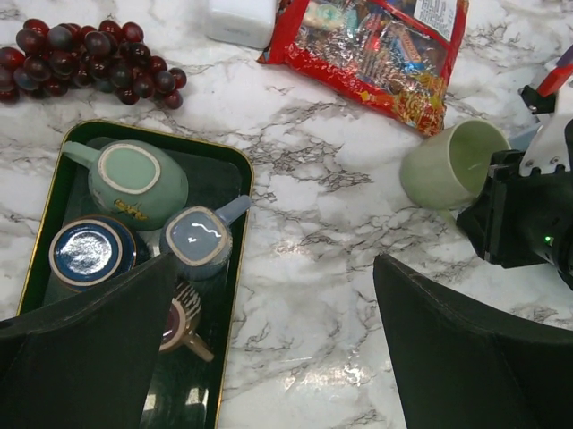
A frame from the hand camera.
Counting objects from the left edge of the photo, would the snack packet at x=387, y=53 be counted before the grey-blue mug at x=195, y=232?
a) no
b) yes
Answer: a
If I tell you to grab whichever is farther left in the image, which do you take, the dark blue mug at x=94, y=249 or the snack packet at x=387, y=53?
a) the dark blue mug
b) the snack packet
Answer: a
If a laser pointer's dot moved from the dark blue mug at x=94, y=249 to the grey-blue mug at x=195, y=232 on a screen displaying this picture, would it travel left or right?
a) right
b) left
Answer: a
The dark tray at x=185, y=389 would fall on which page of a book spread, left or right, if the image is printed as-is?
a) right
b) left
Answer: b
